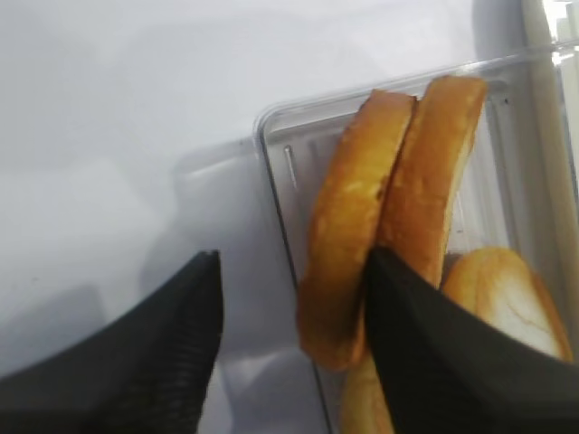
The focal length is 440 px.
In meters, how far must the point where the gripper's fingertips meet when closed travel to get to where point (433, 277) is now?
0.04

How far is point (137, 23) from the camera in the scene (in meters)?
0.18

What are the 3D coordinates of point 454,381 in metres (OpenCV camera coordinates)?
(0.023, 0.026, 0.063)

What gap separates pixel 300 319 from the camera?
135mm

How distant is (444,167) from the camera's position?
0.12 meters

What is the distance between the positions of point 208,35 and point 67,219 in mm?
96

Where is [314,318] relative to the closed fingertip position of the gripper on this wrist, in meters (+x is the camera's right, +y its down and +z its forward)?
(0.006, 0.008, 0.011)

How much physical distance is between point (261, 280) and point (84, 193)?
0.272ft

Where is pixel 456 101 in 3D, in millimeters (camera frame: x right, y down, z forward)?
(47, -27, 127)

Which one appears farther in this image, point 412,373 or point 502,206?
point 502,206

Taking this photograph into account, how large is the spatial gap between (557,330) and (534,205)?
2.22 inches

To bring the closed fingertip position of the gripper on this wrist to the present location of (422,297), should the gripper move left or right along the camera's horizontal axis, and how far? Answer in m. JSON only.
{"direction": "right", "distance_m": 0.026}

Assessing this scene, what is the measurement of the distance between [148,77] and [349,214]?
11.1cm

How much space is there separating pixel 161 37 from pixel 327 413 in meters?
0.18

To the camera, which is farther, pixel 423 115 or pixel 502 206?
pixel 502 206

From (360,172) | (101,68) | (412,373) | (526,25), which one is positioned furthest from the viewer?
(526,25)

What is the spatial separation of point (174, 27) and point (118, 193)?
7.3 cm

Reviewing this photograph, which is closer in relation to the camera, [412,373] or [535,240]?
[412,373]

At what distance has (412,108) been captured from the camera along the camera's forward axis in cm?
13.5

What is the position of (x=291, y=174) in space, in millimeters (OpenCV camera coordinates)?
(1, -10, 197)

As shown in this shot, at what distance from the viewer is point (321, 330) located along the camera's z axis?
13.2 centimetres

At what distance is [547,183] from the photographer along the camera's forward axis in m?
0.20

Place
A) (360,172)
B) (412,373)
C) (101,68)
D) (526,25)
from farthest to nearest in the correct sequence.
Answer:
1. (526,25)
2. (101,68)
3. (360,172)
4. (412,373)

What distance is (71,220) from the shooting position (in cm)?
18.4

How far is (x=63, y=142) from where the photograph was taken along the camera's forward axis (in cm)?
18.1

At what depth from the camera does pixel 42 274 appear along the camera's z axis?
0.604ft

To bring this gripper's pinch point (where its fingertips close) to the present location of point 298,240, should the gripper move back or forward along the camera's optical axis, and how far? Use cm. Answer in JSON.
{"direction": "forward", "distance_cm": 7.9}
